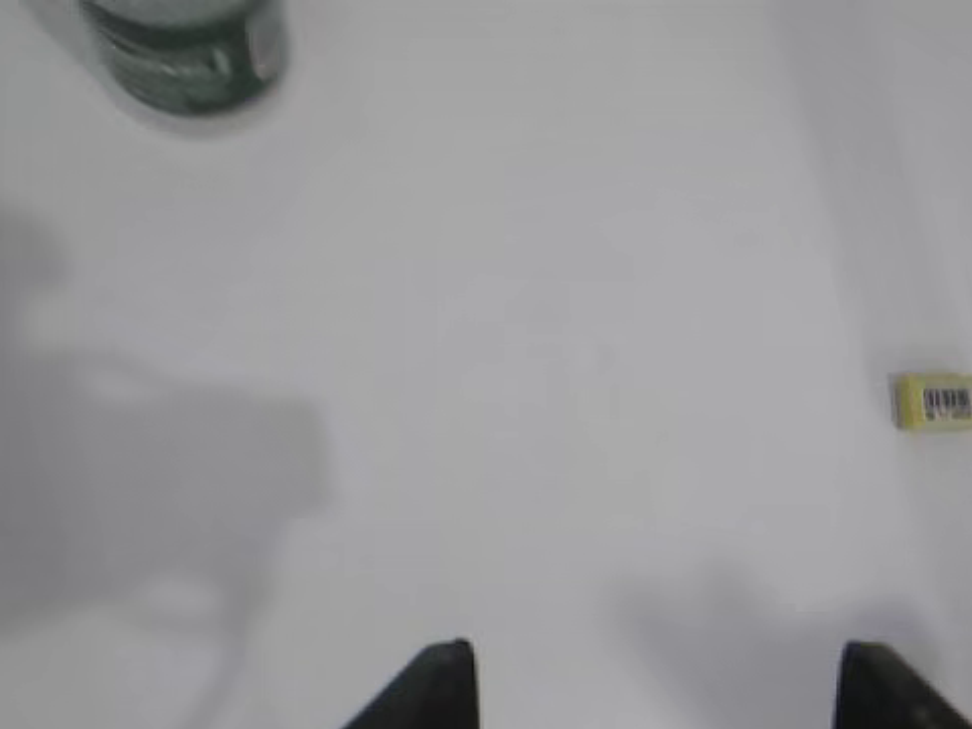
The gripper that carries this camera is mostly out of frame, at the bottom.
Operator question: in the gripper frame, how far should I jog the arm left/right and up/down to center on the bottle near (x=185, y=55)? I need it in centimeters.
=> left: 13.2 cm / up: 7.5 cm
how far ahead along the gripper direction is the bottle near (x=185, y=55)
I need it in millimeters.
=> about 207 mm
